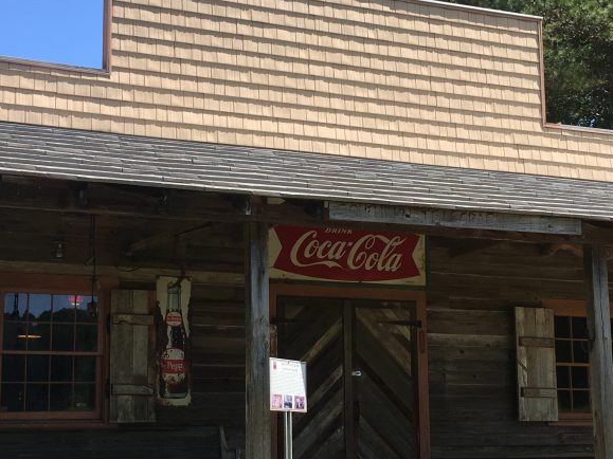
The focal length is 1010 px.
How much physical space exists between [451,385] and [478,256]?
4.99 feet

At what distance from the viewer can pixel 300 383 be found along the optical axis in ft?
24.7

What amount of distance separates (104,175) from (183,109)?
339cm

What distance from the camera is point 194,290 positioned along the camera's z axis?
1025 centimetres

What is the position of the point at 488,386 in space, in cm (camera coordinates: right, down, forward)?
(209, 180, 1155)

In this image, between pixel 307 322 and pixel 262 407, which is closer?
pixel 262 407

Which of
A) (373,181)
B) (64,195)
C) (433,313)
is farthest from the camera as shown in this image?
(433,313)

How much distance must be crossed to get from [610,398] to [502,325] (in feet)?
7.91

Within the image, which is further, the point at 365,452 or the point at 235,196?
the point at 365,452

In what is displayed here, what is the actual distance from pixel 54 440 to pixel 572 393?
6243mm

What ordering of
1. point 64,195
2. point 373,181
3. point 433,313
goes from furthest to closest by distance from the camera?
1. point 433,313
2. point 373,181
3. point 64,195

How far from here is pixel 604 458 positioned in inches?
364

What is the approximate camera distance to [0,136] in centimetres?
869

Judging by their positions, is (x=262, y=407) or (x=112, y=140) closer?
(x=262, y=407)

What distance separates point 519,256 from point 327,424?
313 centimetres

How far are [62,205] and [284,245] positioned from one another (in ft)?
11.1

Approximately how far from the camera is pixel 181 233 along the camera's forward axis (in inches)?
383

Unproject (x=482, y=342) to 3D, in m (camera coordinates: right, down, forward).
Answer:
(2.02, 1.30, 11.58)

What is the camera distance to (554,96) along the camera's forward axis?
76.5 ft

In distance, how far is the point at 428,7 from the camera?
12.4m

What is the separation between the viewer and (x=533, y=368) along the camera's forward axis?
11.6 m

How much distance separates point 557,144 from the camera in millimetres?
12587

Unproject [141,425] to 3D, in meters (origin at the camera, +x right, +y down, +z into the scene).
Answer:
(-1.59, 1.89, 9.64)
